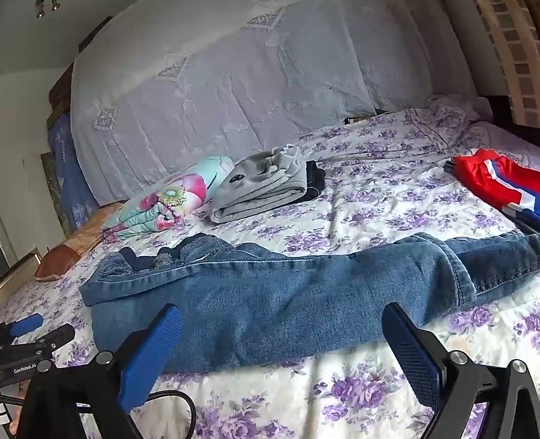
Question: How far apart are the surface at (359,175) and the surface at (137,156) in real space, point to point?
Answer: 102.6 cm

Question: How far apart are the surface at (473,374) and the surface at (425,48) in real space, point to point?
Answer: 100.8 cm

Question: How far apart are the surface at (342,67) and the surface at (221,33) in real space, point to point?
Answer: 51.8 cm

